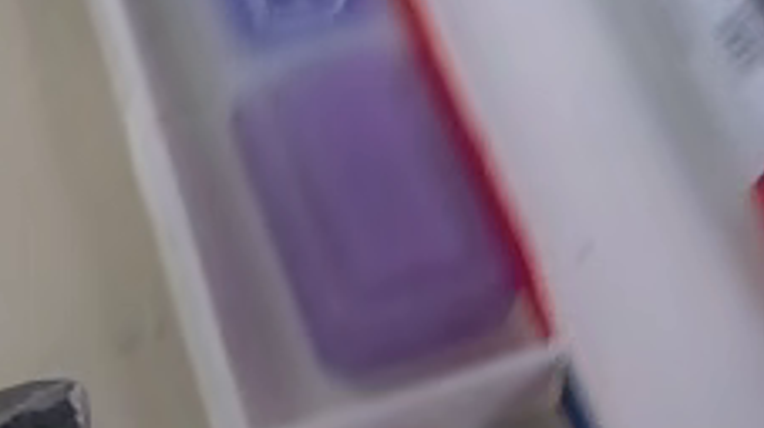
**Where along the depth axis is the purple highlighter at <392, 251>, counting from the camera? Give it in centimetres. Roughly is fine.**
About 16 centimetres

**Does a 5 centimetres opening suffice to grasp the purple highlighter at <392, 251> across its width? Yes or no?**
Yes

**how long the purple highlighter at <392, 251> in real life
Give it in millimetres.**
About 39 millimetres

